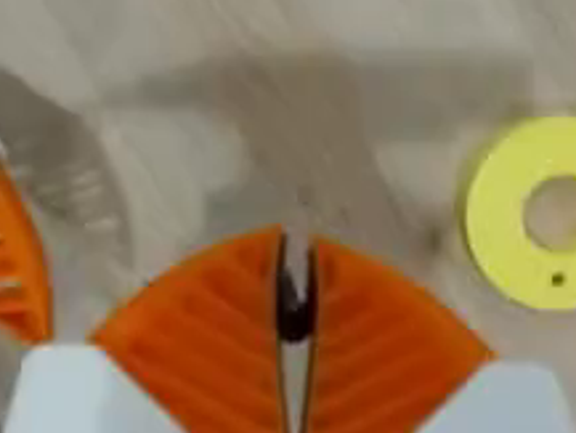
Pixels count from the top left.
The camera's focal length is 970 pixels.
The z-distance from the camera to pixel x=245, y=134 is 442 mm.
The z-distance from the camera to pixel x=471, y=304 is 463 mm.
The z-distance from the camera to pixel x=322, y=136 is 444 mm.
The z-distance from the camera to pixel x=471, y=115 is 448 mm.
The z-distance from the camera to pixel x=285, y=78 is 439 mm.
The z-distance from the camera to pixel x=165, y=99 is 437 mm.
